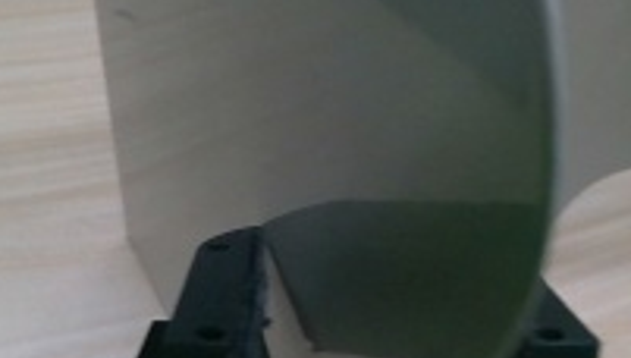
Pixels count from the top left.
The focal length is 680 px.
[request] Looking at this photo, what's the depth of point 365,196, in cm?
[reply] 8.2 centimeters.
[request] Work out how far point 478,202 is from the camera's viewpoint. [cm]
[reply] 6.8 centimeters.
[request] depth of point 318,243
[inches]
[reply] 3.6 inches.
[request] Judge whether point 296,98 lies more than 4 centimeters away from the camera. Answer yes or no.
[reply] Yes.
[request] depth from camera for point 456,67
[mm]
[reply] 65 millimeters.
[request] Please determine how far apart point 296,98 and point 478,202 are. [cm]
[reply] 3.0 centimeters.
